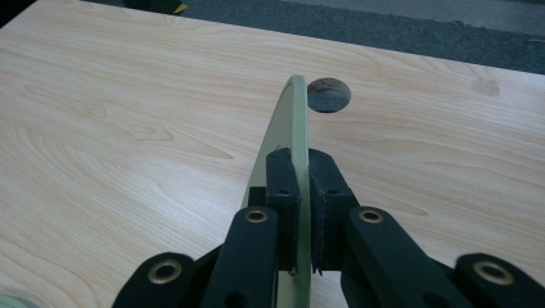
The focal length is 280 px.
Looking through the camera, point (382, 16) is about 122.1 centimetres away.
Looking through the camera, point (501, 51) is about 103.8 centimetres away.
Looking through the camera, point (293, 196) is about 7.7 centimetres away.
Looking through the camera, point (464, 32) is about 110.7 centimetres away.
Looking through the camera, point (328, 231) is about 7.8 centimetres away.
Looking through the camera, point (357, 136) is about 26.6 centimetres away.
